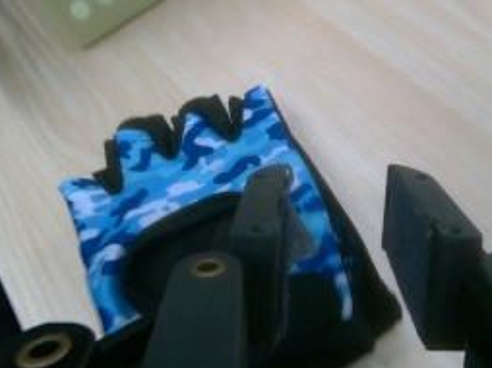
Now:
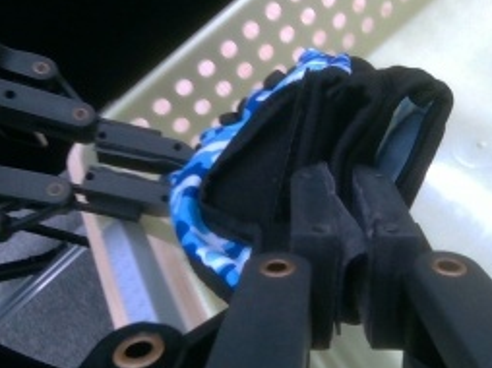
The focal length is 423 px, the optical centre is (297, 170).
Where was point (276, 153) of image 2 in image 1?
moved
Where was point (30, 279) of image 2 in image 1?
out of view
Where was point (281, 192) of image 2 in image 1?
moved
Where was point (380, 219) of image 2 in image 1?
on the gripper
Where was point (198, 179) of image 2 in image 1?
moved
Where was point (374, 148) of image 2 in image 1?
moved
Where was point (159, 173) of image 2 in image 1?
moved
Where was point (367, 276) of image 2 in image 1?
on the gripper
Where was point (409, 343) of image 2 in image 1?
on the gripper
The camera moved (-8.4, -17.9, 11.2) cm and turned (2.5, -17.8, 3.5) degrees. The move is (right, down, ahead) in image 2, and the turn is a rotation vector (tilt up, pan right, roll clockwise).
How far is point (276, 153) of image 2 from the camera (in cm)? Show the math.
In image 1: it moved, so can't triangulate
Depth by eye ≈ 10.8 cm
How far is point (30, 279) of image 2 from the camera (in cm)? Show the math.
In image 1: out of view, so can't triangulate
Depth by eye ≈ 125.6 cm
